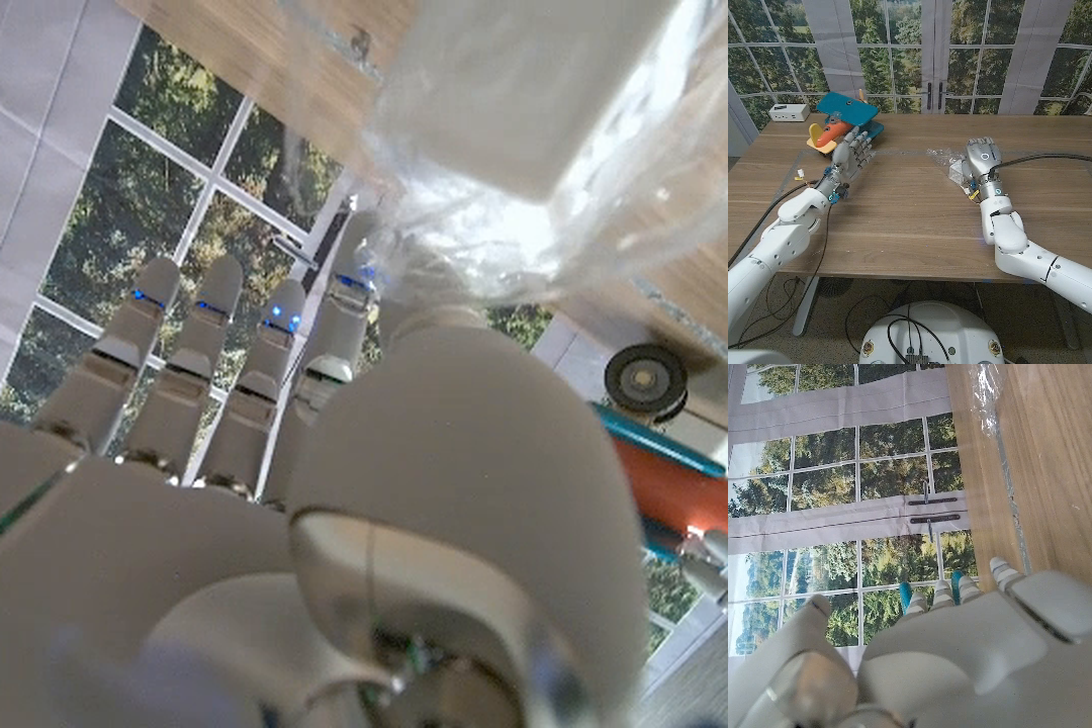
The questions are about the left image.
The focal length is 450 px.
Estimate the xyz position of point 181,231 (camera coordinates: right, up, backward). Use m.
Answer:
(-0.200, 0.133, -0.464)

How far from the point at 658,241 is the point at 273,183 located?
1.190 feet

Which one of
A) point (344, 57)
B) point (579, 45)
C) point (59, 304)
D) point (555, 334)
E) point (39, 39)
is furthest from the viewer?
point (555, 334)

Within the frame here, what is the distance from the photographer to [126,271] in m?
0.458

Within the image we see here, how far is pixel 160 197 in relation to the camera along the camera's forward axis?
45.1cm

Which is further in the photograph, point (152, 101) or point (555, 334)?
point (555, 334)

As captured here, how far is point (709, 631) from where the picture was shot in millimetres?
897

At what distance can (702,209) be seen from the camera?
0.648 feet

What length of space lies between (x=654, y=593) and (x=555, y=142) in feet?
3.103

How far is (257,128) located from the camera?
1.514 feet

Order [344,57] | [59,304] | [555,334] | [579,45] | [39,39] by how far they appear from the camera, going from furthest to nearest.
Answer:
[555,334]
[59,304]
[39,39]
[344,57]
[579,45]

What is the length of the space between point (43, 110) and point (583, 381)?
0.713 m

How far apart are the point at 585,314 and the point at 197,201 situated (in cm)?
41.9

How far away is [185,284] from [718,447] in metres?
0.722

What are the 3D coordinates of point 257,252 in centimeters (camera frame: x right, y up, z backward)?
(-12.2, 11.6, -49.4)

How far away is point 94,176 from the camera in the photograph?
0.427 m

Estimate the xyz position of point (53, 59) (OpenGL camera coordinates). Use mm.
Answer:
(-294, 267, -388)

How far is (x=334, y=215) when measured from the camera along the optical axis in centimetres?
51.1

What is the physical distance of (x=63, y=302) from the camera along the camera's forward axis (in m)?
0.446

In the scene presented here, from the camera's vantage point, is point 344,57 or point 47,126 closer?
point 344,57

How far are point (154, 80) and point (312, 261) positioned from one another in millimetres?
230

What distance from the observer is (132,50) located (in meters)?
0.409
